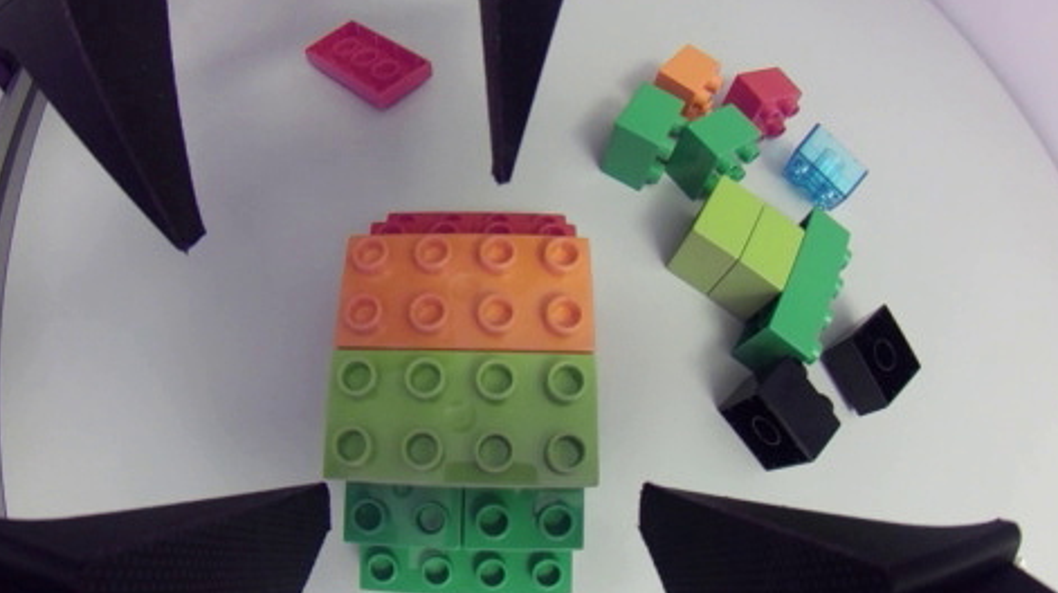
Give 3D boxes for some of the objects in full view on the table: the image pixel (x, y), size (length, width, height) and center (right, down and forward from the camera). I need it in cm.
1. black toy brick: [778, 414]; [3.4, 2.2, 3.1]; [8.5, 3.9, 15.9] cm

